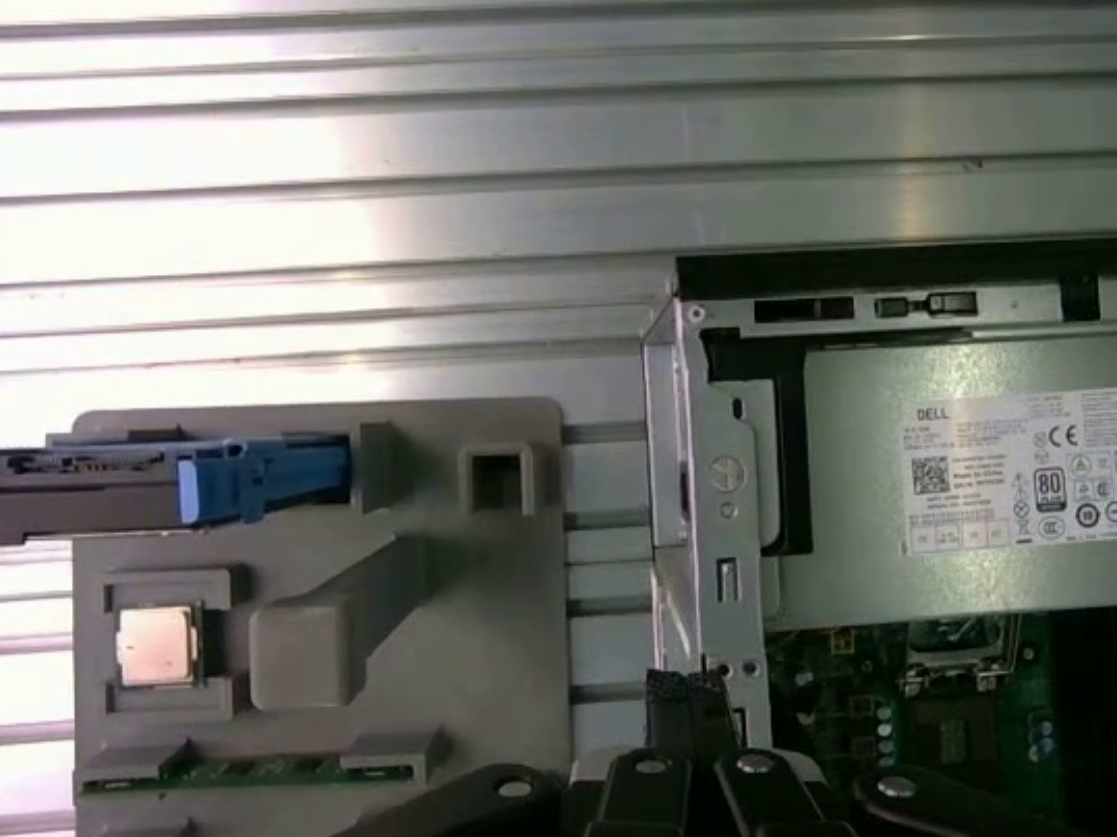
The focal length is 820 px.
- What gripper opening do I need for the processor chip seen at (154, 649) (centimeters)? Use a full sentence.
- The processor chip seen at (154, 649) is roughly 3.3 centimeters across.
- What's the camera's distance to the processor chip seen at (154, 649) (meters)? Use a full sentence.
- Measured from the camera, the processor chip seen at (154, 649) is 0.345 meters away.
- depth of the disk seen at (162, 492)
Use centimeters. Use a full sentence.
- From where the picture was taken, the disk seen at (162, 492) is about 21.7 centimeters away.
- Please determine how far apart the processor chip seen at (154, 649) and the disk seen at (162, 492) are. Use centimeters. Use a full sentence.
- From the processor chip seen at (154, 649) to the disk seen at (162, 492) it is 17.3 centimeters.
